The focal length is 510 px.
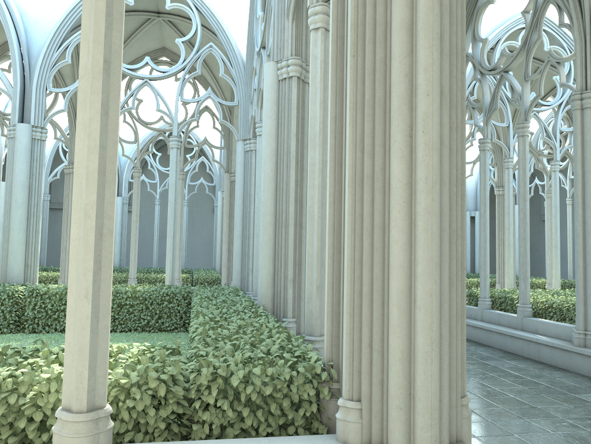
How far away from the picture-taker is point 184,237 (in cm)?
2362

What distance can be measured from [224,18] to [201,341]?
429 inches

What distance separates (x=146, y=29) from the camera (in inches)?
538

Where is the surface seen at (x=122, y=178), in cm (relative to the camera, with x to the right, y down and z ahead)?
(-791, -199, 2342)

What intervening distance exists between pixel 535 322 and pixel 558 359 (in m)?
1.06

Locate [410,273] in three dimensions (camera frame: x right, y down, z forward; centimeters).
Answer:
(59, 26, 262)

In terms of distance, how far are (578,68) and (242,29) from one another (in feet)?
25.2

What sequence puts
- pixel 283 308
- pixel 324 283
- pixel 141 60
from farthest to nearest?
pixel 141 60 > pixel 283 308 > pixel 324 283

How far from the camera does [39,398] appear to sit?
9.03 ft

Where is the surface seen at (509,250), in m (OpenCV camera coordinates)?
(5.13, 0.67, 12.29)

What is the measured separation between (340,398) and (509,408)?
351cm

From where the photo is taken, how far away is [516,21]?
1258 cm

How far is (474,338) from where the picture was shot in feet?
32.7

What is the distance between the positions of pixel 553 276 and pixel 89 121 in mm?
12551

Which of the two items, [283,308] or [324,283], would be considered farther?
[283,308]

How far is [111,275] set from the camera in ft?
8.34

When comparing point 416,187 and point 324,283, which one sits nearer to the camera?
point 416,187

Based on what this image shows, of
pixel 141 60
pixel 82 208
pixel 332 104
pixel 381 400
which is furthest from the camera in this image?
pixel 141 60

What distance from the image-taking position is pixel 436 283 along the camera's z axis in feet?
8.37

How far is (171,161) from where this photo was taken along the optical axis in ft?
35.9

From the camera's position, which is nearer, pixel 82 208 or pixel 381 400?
pixel 82 208

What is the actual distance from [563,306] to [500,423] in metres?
4.51

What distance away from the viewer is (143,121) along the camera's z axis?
50.5 feet
